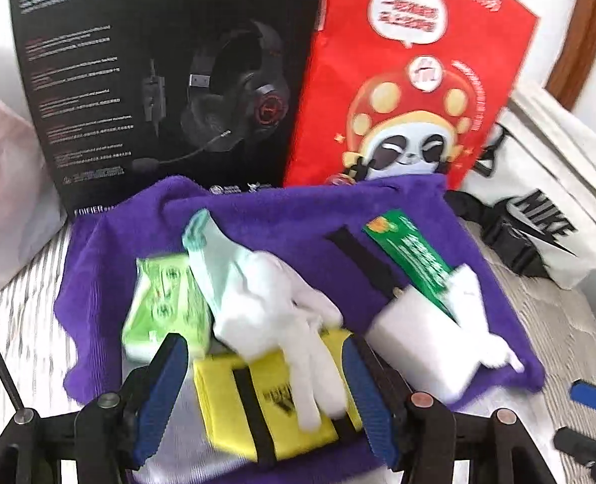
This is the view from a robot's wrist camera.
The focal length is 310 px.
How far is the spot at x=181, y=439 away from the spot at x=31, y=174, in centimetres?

~23.1 centimetres

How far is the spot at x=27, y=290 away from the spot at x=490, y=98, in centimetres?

~47.9 centimetres

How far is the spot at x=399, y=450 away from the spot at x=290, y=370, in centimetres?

~10.0 centimetres

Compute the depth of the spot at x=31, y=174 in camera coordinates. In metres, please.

~0.176 metres

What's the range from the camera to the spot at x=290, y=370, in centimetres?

~15.4 centimetres

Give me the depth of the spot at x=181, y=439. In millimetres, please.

~138 millimetres

